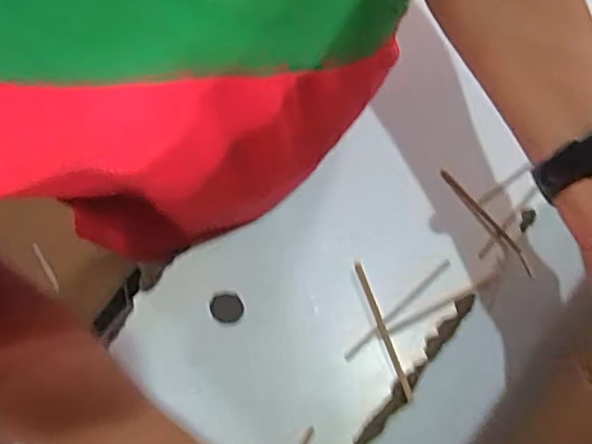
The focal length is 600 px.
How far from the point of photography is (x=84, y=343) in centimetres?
34.2

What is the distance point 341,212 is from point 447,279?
0.310ft

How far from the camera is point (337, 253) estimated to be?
45.5 cm

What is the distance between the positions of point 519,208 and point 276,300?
20.4cm

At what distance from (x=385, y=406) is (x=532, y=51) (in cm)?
25.7

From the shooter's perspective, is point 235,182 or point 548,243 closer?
point 235,182

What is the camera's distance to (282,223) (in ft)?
1.504

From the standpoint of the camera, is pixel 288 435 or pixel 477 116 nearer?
pixel 288 435

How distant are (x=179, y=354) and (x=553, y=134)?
289 mm

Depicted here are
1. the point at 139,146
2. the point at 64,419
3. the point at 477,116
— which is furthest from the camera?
the point at 477,116

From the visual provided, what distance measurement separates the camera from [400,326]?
1.450 ft

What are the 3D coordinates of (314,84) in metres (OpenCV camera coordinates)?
(0.010, -0.076, 0.330)

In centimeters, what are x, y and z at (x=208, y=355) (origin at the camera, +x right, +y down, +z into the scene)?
(-6.4, 9.8, 43.6)

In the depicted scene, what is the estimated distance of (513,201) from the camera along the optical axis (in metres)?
0.471

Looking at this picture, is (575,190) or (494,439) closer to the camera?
(575,190)

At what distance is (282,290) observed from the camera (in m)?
0.450

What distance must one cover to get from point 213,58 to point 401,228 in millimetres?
245

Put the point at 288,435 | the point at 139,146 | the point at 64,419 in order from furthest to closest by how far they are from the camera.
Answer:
1. the point at 288,435
2. the point at 64,419
3. the point at 139,146

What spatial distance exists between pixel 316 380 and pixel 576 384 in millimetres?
203

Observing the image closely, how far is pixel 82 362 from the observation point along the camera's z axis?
0.331 m

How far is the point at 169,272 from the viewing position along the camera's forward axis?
0.447 metres

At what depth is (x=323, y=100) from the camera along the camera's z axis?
1.136 feet

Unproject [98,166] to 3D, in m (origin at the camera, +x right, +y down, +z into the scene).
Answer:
(-0.083, -0.023, 0.252)
